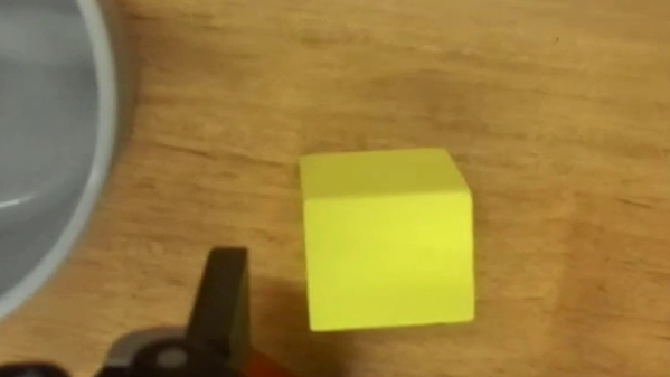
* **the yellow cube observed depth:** 16.0 cm.
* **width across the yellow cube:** 3.3 cm.
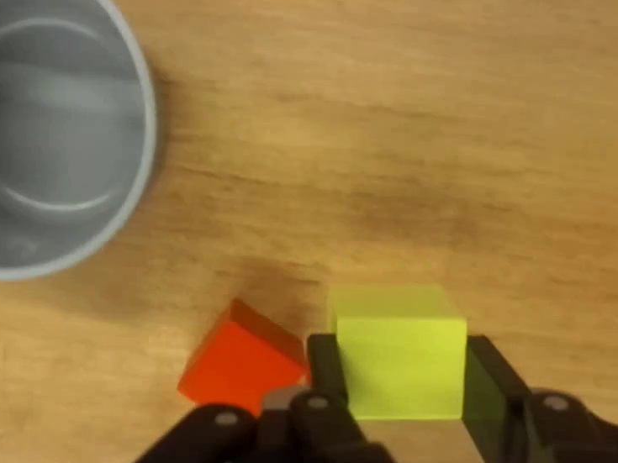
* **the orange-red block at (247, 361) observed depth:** 20.2 cm.
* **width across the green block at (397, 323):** 3.2 cm.
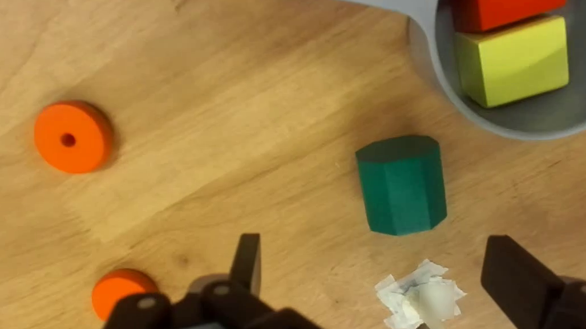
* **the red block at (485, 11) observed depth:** 16.1 cm.
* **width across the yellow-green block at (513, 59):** 2.9 cm.
